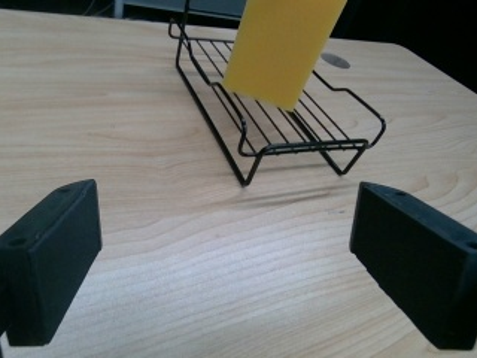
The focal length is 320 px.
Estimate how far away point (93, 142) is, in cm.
26.0
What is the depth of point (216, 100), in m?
0.347
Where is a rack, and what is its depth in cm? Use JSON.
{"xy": [278, 132], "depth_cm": 33.0}
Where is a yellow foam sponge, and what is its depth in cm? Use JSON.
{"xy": [286, 26], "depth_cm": 24.6}
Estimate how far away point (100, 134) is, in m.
0.268
